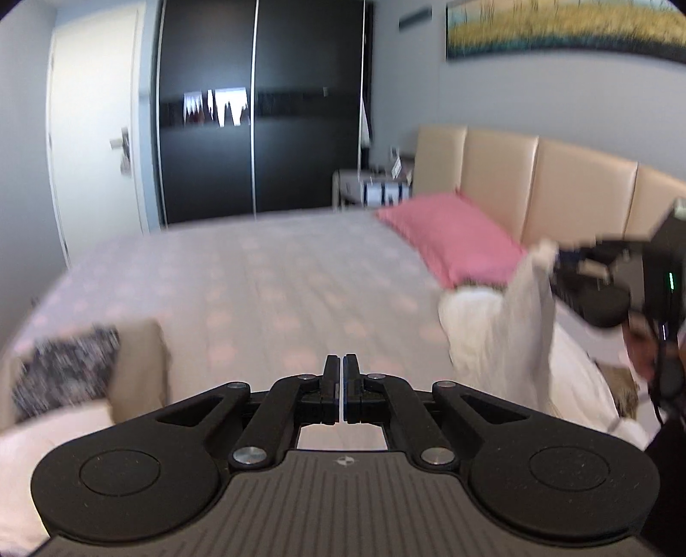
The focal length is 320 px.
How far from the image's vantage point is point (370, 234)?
143.4 centimetres

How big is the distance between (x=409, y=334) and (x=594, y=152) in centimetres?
95.9

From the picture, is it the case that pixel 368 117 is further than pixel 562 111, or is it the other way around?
pixel 368 117

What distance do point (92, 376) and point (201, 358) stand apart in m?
0.262

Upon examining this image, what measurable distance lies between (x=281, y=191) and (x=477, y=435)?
2625 millimetres

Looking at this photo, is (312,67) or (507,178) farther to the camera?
(312,67)

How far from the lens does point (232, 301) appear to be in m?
0.876

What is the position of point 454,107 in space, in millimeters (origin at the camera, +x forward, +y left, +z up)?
(1566, -634, 1034)

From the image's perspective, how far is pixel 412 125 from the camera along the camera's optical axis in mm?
1985

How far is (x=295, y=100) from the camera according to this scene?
2207 millimetres

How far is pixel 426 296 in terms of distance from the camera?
0.947 meters

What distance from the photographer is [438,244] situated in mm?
1145

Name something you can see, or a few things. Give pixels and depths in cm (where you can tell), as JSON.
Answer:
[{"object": "dotted bed", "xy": [279, 291], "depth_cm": 93.4}, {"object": "beige headboard", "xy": [557, 184], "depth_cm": 99.9}, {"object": "pink pillow", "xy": [450, 239], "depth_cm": 112.6}, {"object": "white garment", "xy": [514, 325]}]

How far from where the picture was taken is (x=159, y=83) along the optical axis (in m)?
1.734

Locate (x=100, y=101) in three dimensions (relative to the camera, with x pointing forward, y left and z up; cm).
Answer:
(156.0, 182.9, 138.6)

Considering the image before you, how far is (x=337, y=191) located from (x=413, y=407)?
2.473 meters

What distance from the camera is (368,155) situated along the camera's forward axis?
2.642 metres
